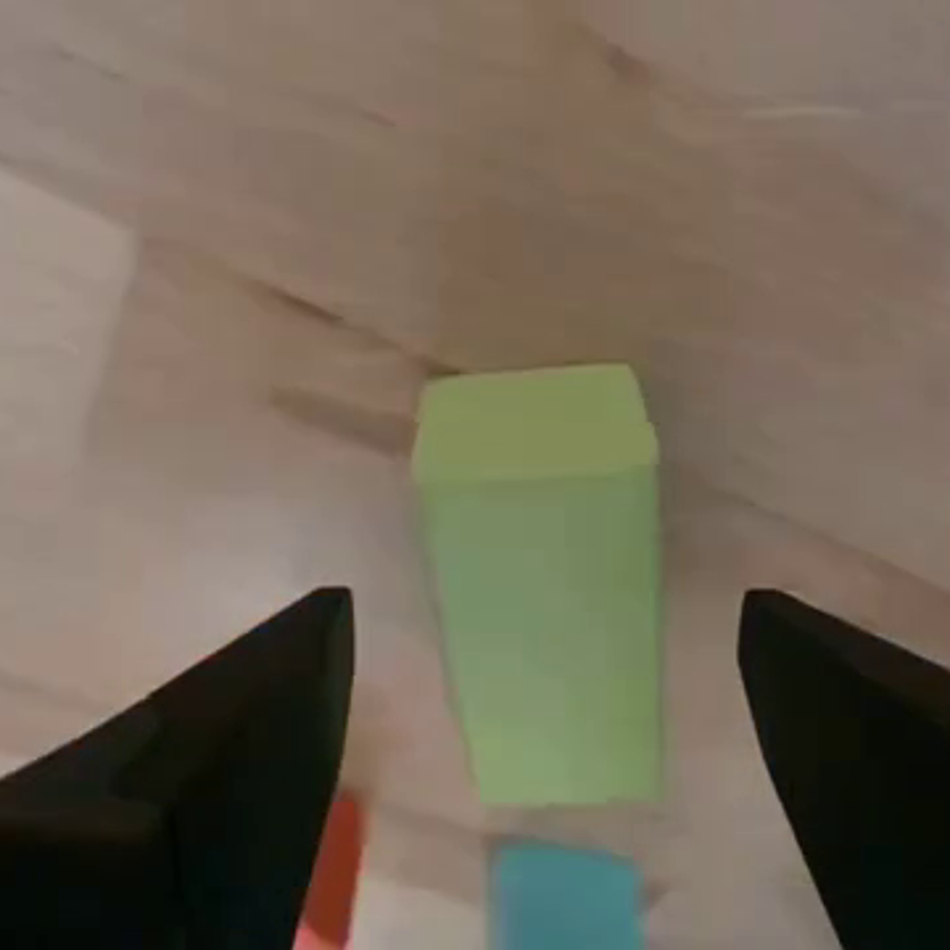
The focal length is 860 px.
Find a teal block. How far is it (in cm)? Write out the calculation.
Location: (558, 893)
Opposite edges: (489, 894), (645, 894)
Size in the image = 645 - 489 = 156 px
Real size ≈ 3.2 cm
Depth = focal length · real size / size in the image = 860 · 3.2 / 156 = 17.6 cm
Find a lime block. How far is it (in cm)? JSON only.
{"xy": [542, 581], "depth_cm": 10.8}
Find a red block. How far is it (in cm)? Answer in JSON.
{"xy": [339, 858], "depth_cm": 16.3}
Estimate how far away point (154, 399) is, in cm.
13.0
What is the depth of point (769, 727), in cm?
9.6
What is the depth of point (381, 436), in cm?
13.1
